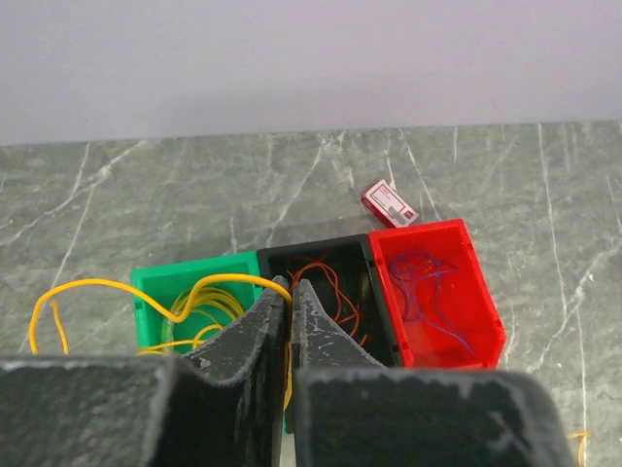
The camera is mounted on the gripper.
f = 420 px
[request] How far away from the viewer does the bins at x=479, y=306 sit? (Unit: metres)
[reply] 0.463m
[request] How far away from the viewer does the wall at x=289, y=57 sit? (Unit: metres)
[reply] 0.457m
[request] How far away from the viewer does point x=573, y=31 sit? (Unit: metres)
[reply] 0.488m
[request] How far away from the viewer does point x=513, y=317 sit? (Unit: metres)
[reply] 0.539m
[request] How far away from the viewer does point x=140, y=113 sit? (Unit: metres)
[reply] 0.496m
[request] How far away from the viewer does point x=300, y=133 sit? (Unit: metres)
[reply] 0.578m
